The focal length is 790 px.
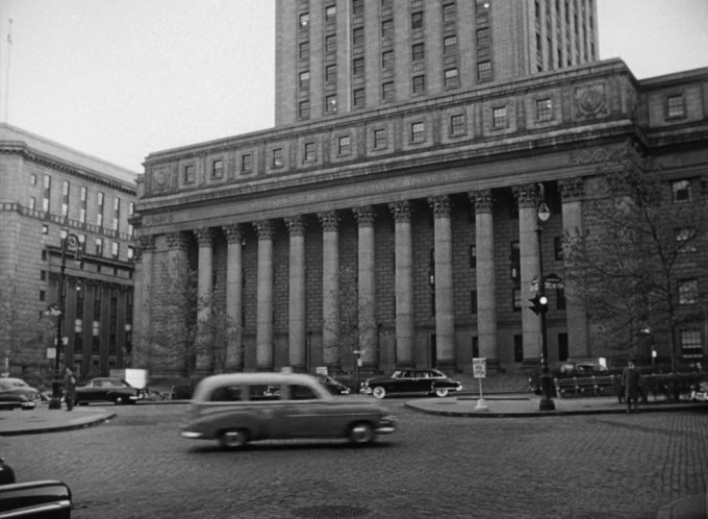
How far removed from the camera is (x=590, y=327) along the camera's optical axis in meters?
55.2

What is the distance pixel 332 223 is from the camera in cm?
6681

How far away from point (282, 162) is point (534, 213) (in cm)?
2345

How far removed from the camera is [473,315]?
63000mm

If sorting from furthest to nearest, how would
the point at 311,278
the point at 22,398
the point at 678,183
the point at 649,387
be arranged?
the point at 311,278 > the point at 678,183 > the point at 22,398 > the point at 649,387

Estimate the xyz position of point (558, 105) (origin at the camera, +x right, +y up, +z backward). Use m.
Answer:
(14.97, 11.24, -58.16)

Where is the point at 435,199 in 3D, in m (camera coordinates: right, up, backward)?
(6.36, 4.66, -61.81)

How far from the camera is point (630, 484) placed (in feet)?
40.8

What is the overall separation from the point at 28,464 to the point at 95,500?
5.54 meters

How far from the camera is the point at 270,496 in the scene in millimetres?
11773

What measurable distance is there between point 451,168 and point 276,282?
803 inches

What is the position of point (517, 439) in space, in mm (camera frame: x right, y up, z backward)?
(4107, -4498, -19906)

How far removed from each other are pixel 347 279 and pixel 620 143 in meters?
22.7

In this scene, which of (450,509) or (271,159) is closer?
(450,509)

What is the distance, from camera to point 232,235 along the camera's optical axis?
235ft

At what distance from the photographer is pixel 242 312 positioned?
7194 cm

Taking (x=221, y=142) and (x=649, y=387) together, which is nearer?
(x=649, y=387)

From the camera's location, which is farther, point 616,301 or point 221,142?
point 221,142

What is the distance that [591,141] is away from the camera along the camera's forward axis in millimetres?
56062

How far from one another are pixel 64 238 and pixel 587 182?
3541 cm

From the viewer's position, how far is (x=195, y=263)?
76.9m

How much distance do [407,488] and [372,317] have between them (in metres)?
50.5

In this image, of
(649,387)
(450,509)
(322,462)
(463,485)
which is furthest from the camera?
(649,387)
